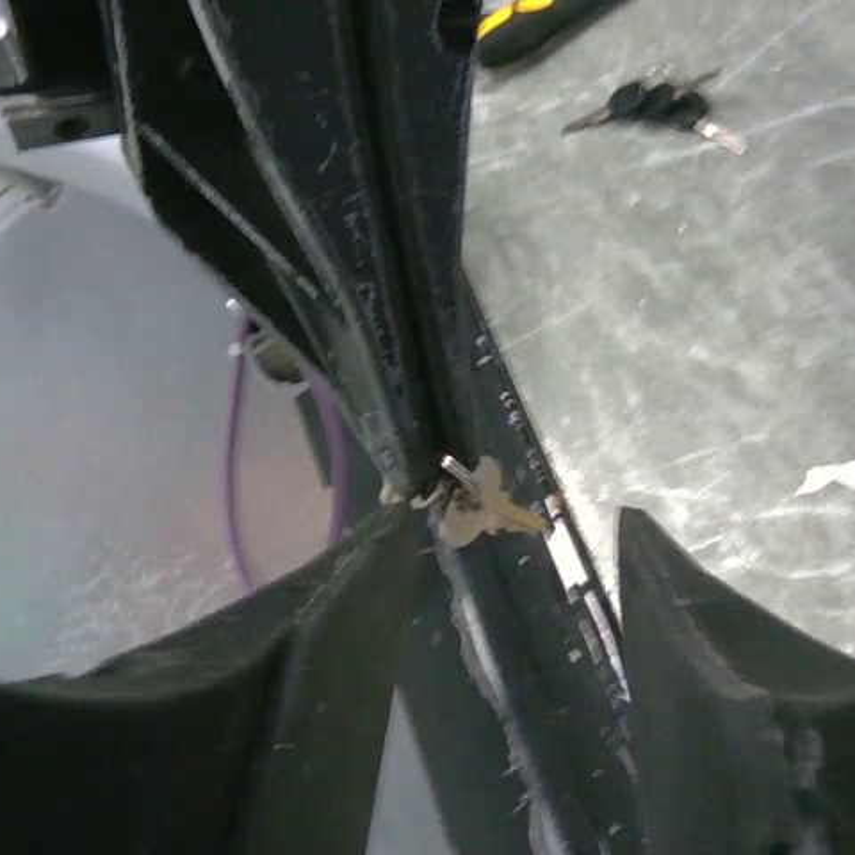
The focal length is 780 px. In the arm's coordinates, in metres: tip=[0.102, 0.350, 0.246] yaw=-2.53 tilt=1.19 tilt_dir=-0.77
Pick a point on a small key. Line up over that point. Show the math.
Small key: pixel (481, 503)
Going straight down, the gripper lands at: (745, 593)
Gap right in the picture: about -0.008 m
Gap up in the picture: about 0.004 m
Picture right, in the arm's axes = (cos(yaw), sin(yaw)) = (cos(-2.53), sin(-2.53)) = (-0.819, -0.574)
Picture up, in the arm's axes = (-sin(yaw), cos(yaw)) = (0.574, -0.819)
Move = gap right * picture right + gap up * picture up = -0.008 * (-0.819, -0.574) + 0.004 * (0.574, -0.819) = (0.009, 0.001) m
Target = tip + move = (0.102, 0.350) + (0.009, 0.001) = (0.111, 0.351) m
Length of the move = sqrt(0.009^2 + 0.001^2) = 0.009 m
Lined up already (within 0.02 m)? 0.009 < 0.02, so yes
